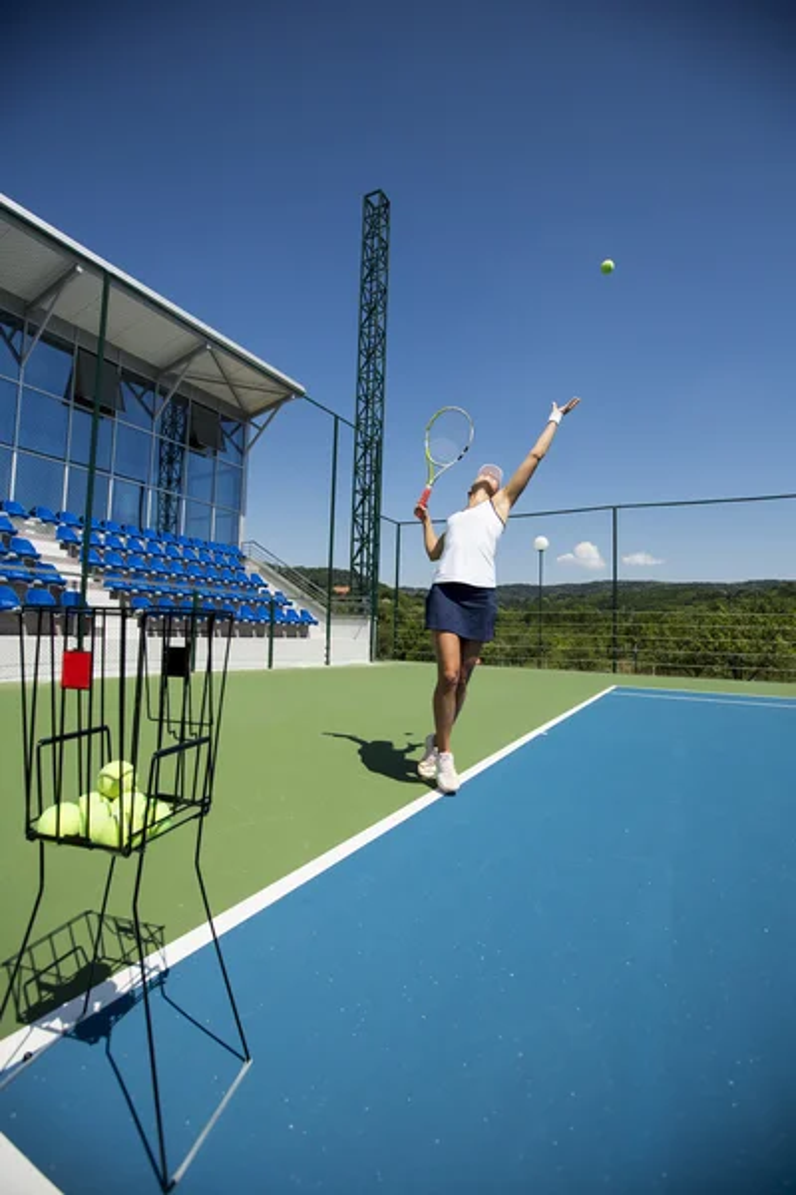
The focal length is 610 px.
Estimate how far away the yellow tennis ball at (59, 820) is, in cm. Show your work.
Opposite edges: (35, 824), (82, 824)
Actual span ~ 9.2 cm
Apparent span = 82 - 35 = 47 px
Depth = focal length * actual span / apparent span = 610 * 9.2 / 47 = 119.4 cm
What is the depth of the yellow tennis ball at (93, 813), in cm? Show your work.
Opposite edges: (92, 791), (102, 843)
Actual span ~ 10.6 cm
Apparent span = sqrt((102 - 92)**2 + (843 - 791)**2) = 53 px
Depth = focal length * actual span / apparent span = 610 * 10.6 / 53 = 122.0 cm
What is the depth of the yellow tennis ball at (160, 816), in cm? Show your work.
Opposite edges: (159, 800), (154, 837)
Actual span ~ 7.7 cm
Apparent span = sqrt((159 - 154)**2 + (837 - 800)**2) = 37 px
Depth = focal length * actual span / apparent span = 610 * 7.7 / 37 = 126.9 cm
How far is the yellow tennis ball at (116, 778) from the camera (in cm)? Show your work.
Opposite edges: (113, 760), (113, 799)
Actual span ~ 8.3 cm
Apparent span = 799 - 760 = 39 px
Depth = focal length * actual span / apparent span = 610 * 8.3 / 39 = 129.8 cm
